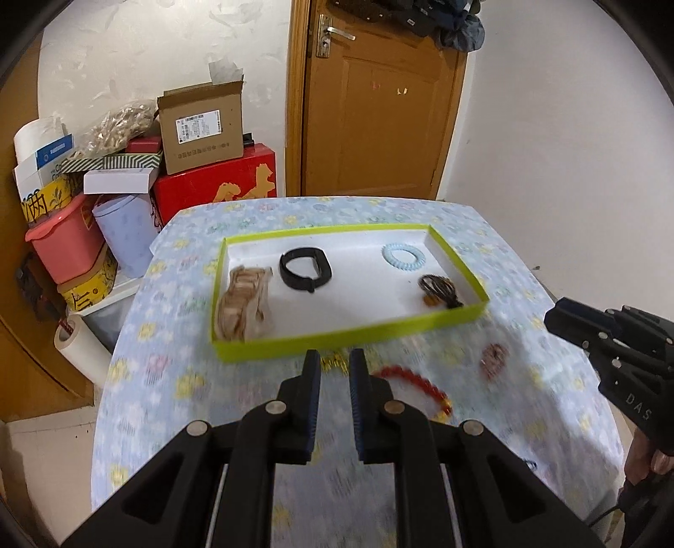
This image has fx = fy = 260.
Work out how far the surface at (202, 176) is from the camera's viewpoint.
64.4 centimetres
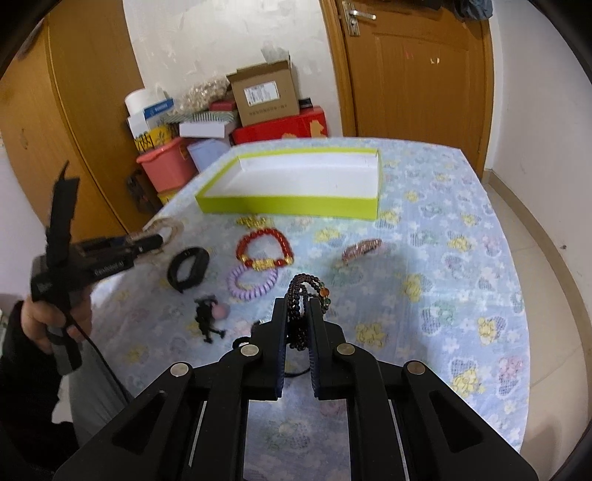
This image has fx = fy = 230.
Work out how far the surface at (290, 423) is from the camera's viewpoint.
13.3 centimetres
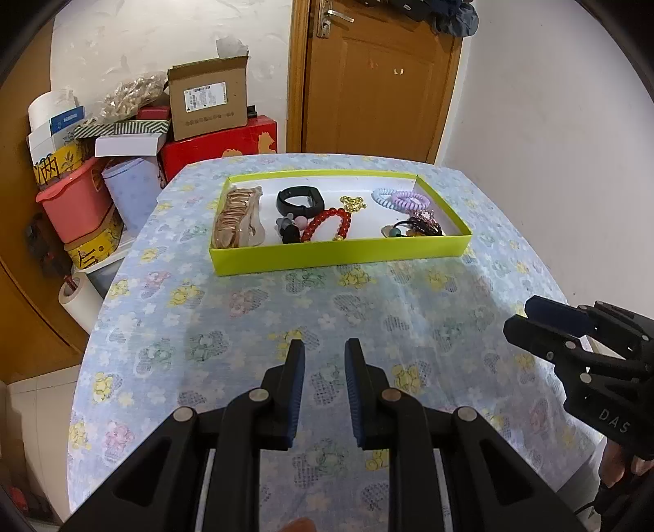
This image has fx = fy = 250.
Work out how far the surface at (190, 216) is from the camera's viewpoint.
28.9 centimetres
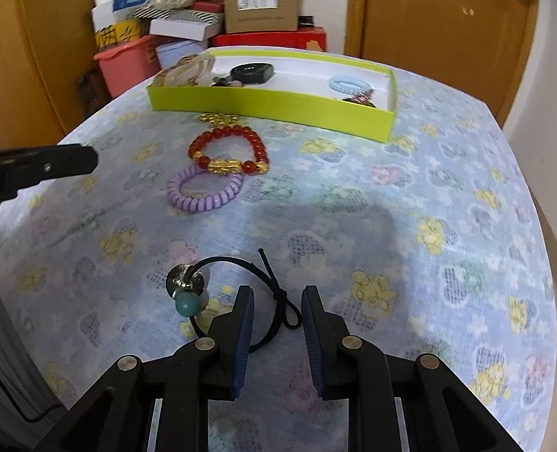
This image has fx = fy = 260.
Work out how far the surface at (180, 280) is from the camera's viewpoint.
12.4 centimetres
